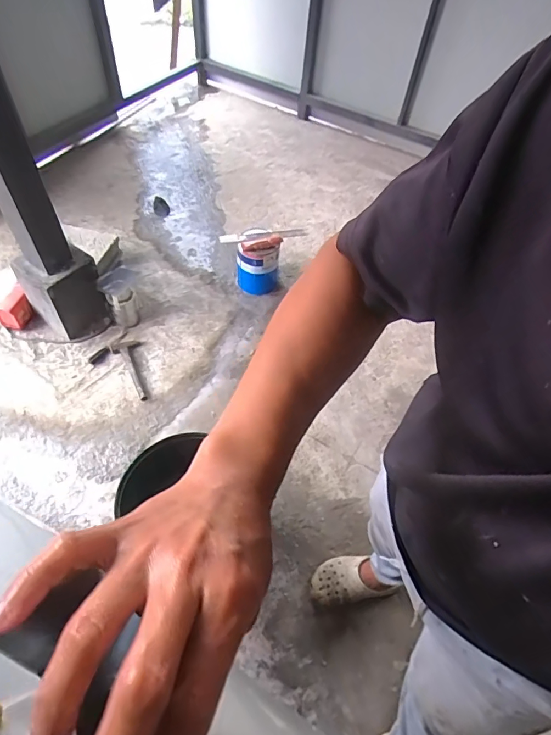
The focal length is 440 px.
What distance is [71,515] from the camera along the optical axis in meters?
1.17

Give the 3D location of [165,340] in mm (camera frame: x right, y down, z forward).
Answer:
(-385, -95, 1532)

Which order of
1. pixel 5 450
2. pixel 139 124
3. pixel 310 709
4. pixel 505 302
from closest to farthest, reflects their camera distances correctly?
pixel 505 302, pixel 310 709, pixel 5 450, pixel 139 124

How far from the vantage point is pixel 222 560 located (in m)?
0.20

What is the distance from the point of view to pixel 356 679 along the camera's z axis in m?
1.02

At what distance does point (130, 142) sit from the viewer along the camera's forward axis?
2220 mm

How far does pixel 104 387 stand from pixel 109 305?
0.28m

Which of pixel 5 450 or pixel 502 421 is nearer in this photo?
pixel 502 421

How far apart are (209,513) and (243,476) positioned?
36 mm

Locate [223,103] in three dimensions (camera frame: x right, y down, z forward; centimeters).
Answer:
(-30.2, -152.0, 252.5)

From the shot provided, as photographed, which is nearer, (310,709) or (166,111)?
(310,709)

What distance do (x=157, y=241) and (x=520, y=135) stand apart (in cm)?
178.1

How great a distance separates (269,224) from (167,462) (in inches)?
50.70

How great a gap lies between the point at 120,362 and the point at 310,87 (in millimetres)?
1900

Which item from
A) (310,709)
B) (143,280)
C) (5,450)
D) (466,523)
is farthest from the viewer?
(143,280)

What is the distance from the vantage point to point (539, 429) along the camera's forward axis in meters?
0.23

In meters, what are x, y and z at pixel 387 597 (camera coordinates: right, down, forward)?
(0.288, 0.591, 1.125)

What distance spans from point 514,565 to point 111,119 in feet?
8.76

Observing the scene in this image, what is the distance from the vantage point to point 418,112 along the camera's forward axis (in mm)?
2149

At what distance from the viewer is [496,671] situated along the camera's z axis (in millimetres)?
462

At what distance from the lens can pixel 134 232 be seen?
1858mm

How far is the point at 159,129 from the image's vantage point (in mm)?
2310

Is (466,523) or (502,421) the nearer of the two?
(502,421)
